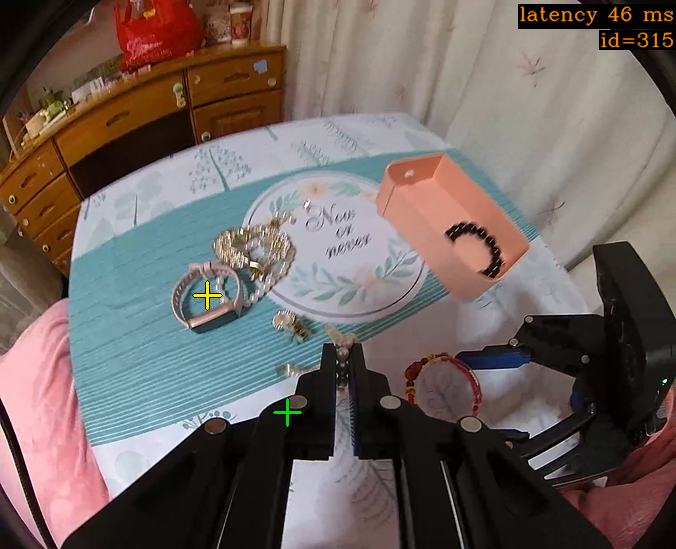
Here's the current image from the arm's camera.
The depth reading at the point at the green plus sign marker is 8 centimeters.
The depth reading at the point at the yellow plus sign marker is 22 centimeters.
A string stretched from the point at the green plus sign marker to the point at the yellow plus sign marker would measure 18 centimeters.
